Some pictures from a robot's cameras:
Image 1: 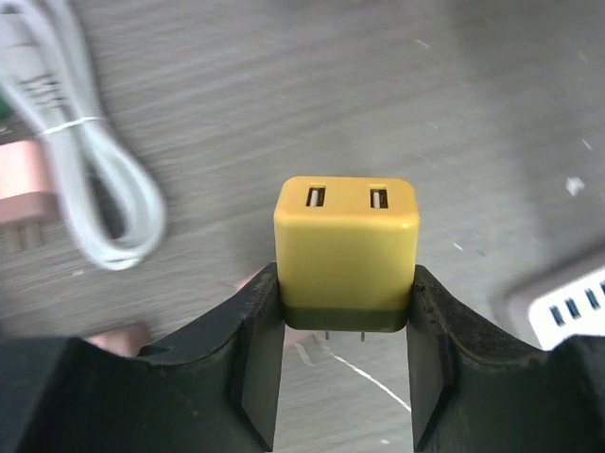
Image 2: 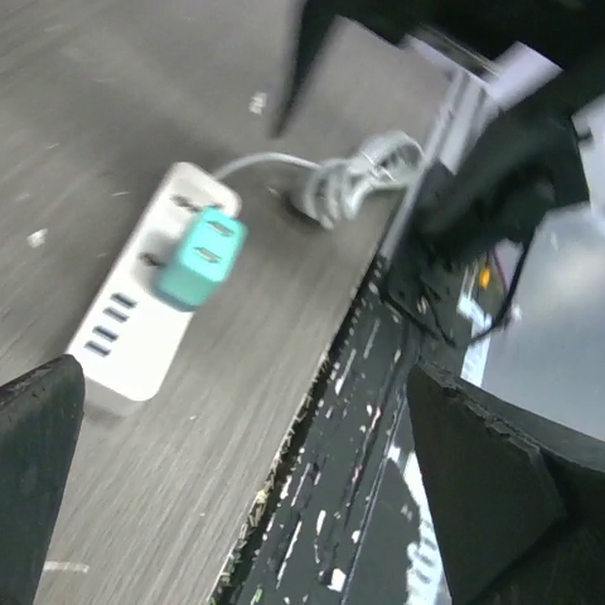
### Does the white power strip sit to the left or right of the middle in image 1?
Right.

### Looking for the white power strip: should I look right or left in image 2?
Left.

